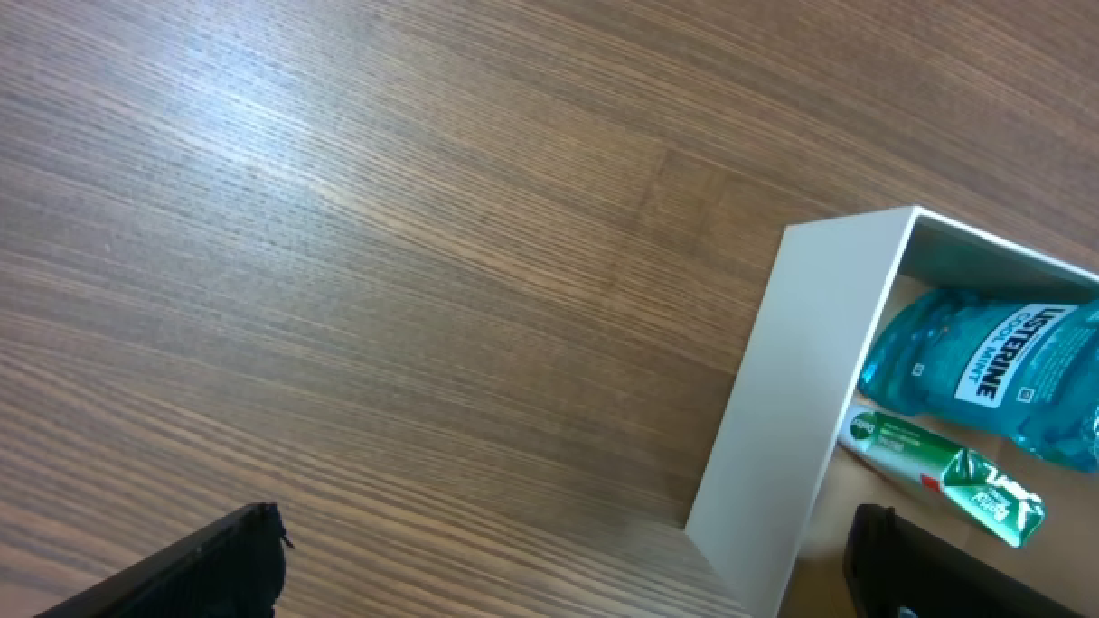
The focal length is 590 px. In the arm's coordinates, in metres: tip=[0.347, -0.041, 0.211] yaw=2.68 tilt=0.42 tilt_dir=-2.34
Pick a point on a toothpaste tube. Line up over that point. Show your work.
Toothpaste tube: pixel (919, 458)
Going straight down, the gripper lands at: (509, 366)
Gap right in the image ≈ 0.185 m
Gap up in the image ≈ -0.034 m
Image right, in the arm's axes = (cos(yaw), sin(yaw)) = (cos(2.68), sin(2.68)) = (-0.895, 0.445)
Image up, in the arm's axes = (-sin(yaw), cos(yaw)) = (-0.445, -0.895)
Move = gap right · image right + gap up · image up = 0.185 · (-0.895, 0.445) + (-0.034) · (-0.445, -0.895) = (-0.150, 0.113) m
Target = tip + move = (0.347, -0.041) + (-0.150, 0.113) = (0.197, 0.072) m
Length of the move = √((-0.150)² + 0.113²) = 0.188 m
Lined up already (within 0.02 m)? 0.188 ≥ 0.02, so no
